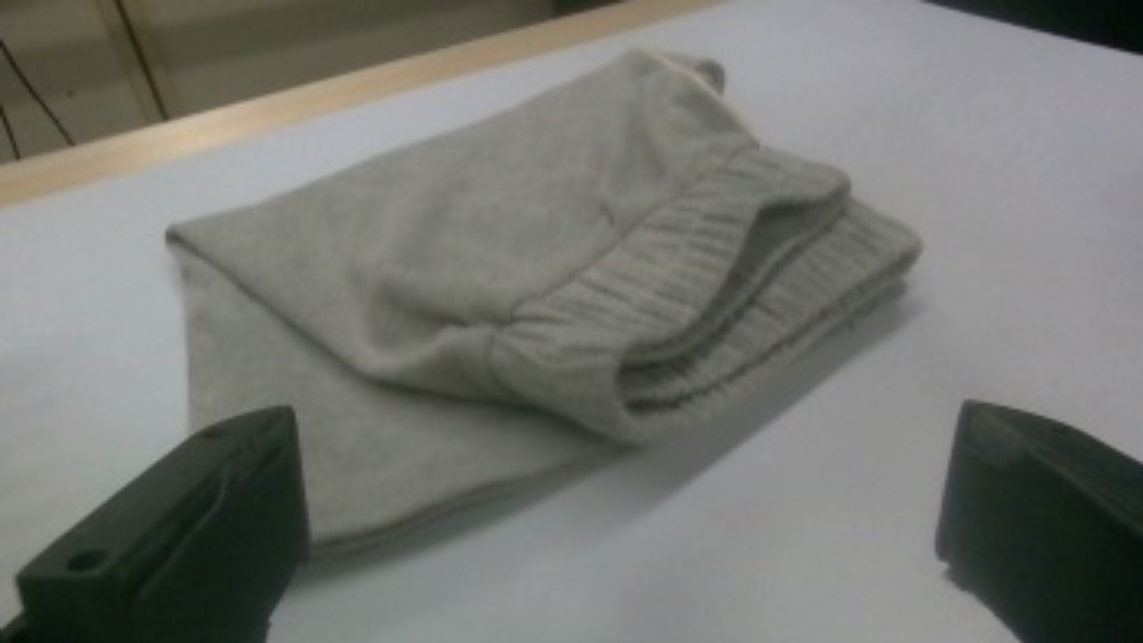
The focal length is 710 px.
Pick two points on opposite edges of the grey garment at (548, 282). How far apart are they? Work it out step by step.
Physical size ≈ 21.7 cm
Edge pixels: (193, 418), (840, 172)
Size in the image = √((840 - 193)² + (418 - 172)²) = 692 px
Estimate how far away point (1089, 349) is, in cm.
23.3
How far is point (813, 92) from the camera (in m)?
0.385
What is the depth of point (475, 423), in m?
0.206
